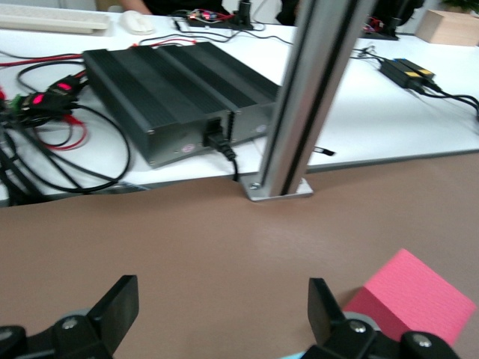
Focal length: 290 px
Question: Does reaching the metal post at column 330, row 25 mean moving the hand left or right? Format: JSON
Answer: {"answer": "right"}

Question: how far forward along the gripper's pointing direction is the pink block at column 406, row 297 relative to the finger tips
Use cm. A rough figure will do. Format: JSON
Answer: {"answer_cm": 4}

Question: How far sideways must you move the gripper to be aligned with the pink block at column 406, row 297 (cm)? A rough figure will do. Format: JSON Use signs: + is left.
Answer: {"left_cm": -13}

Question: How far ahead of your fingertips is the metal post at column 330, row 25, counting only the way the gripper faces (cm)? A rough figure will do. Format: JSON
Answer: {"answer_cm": 6}

